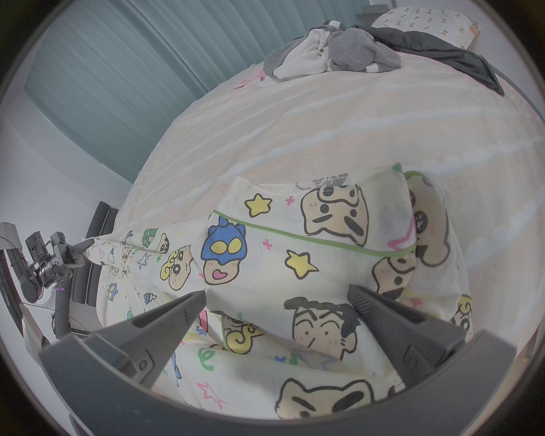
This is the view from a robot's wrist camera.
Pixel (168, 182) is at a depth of 288 mm.
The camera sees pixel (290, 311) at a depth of 84 mm.
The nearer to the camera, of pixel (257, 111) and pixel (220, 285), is pixel (220, 285).
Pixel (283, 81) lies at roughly 275 mm from the camera.
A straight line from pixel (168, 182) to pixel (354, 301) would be 377 mm long.
